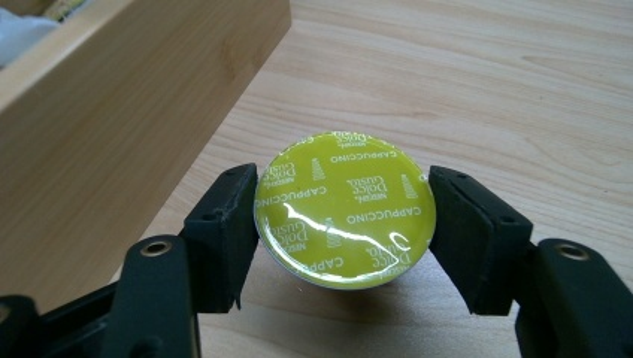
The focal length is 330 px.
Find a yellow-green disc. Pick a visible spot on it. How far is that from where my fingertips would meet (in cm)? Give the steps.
Where the fingertips would meet: at (341, 197), depth ≈ 11.2 cm
Yellow-green disc: at (345, 205), depth ≈ 8.6 cm
Ahead = object depth − fingertip depth = 8.6 − 11.2 = -2.6 cm
Right of the fingertips ≈ -0.1 cm
Down from the fingertips ≈ 0.0 cm
Distance = √(ahead² + right² + down²) = √((-2.6)² + (-0.1)² + 0.0²) = 2.6 cm
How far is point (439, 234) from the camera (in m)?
0.09
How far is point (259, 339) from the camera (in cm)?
11.8
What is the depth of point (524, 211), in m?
0.14
